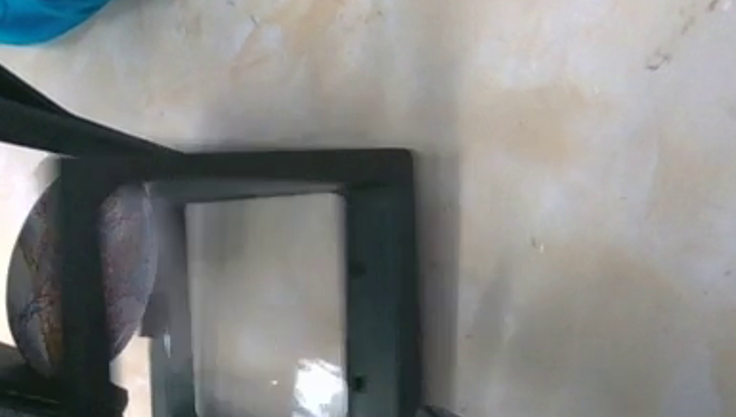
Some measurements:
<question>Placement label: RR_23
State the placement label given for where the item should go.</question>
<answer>RR_23</answer>
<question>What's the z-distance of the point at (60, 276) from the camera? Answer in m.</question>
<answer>0.127</answer>
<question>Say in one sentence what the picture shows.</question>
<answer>The picture shows a dark rectangular frame in front of a pale, mottled surface, with a rounded, marbled-patterned object partly behind it.</answer>
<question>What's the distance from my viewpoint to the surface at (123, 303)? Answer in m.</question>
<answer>0.136</answer>
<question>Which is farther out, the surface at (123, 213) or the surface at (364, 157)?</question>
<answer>surface at (364, 157)</answer>
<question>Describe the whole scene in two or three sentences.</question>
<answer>A dark, squared frame with a rectangular opening sits over a pale, mottled beige and grey surface. A rounded object with a reddish-brown and grey marbled pattern is partly hidden behind the frame on the left, and something bright blue shows in the top left corner. A bright white patch is visible within the frame's opening near the bottom.</answer>
